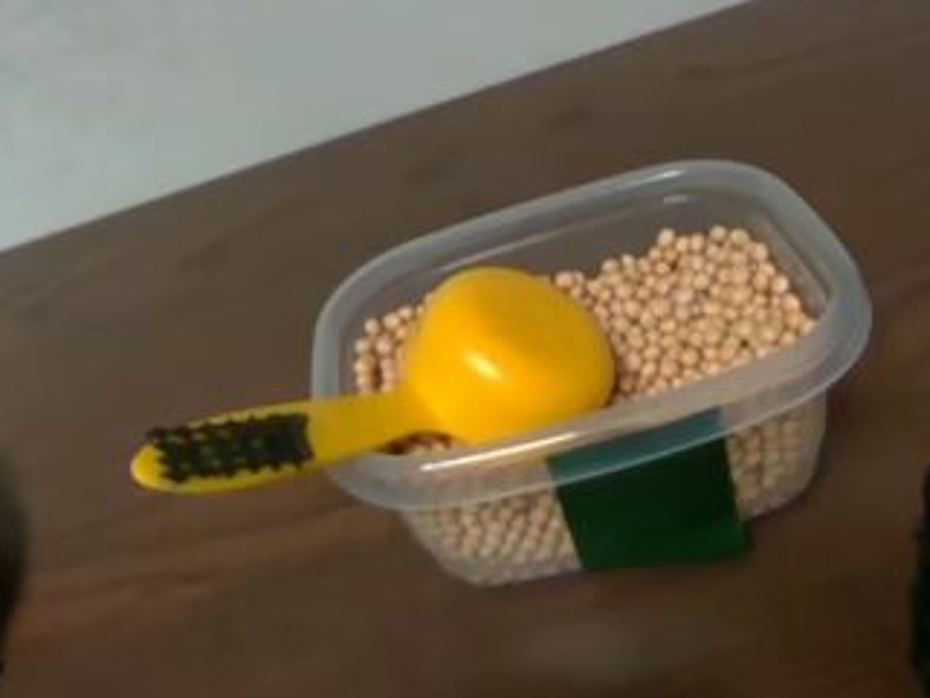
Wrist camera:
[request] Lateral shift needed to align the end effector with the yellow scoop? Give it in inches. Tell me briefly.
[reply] 0.9 in right, more or less.
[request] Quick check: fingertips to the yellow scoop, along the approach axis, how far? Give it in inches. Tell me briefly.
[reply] 6.4 in forward.
